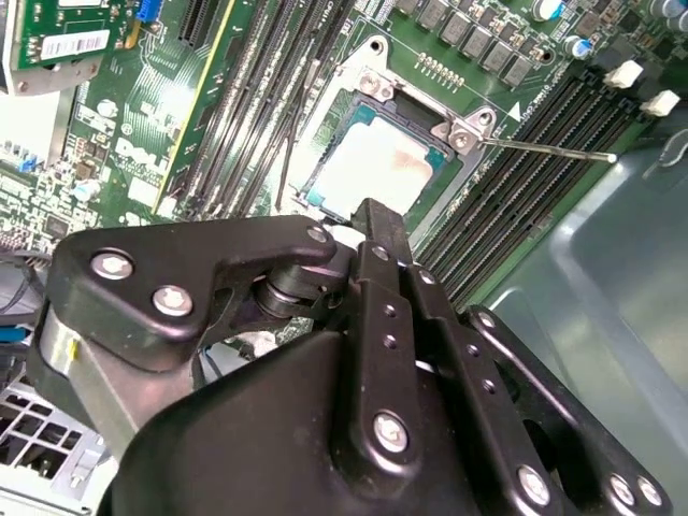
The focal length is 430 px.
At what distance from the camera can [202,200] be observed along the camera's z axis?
0.21 metres

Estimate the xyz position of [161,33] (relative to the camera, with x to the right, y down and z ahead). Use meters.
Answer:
(-0.076, -0.093, 0.177)

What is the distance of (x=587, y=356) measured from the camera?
16.1cm

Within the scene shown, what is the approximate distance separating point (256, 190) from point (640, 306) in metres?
0.17

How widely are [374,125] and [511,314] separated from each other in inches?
4.54

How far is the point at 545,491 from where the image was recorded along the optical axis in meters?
0.07

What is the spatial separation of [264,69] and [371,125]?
0.05 meters

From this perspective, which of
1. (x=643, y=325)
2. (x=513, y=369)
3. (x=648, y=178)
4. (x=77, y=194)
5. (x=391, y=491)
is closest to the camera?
(x=391, y=491)

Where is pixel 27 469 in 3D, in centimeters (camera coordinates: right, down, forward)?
(-16.4, 11.2, 22.0)

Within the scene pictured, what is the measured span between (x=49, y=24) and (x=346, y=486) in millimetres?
145

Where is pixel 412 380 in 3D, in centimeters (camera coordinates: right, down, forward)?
(1.3, 2.3, 7.8)

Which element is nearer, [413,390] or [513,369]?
[413,390]

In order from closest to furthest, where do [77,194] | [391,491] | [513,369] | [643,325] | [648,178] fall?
[391,491] → [513,369] → [643,325] → [648,178] → [77,194]

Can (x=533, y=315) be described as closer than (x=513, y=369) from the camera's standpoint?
No

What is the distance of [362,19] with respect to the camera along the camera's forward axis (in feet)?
0.56

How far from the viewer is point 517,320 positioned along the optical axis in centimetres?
20.7

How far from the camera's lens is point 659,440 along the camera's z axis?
0.406ft

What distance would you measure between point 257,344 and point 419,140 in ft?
0.51

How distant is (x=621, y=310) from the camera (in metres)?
0.16

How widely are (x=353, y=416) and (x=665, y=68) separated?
0.20 m

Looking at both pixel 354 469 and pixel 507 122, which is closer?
pixel 354 469

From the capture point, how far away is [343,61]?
6.98 inches

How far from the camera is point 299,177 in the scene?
203 mm
